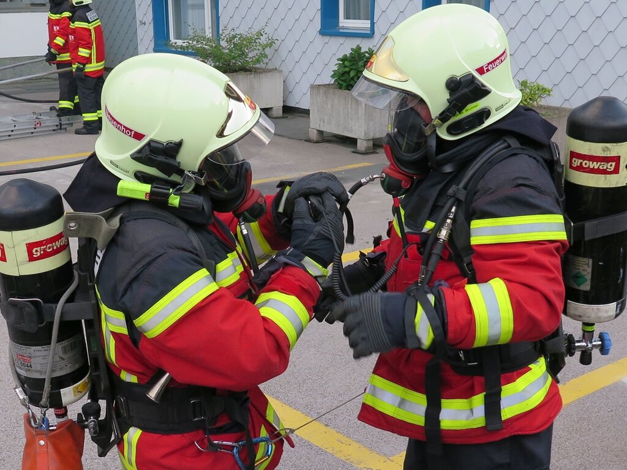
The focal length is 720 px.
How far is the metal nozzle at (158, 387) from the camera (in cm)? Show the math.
Opposite edges: (167, 372), (152, 400)
Real span ≈ 8.3 cm
Span in pixels = √((167 − 152)² + (400 − 372)²) = 32 px
Depth = focal length × real span ÷ span in pixels = 720 × 8.3 ÷ 32 = 186.8 cm
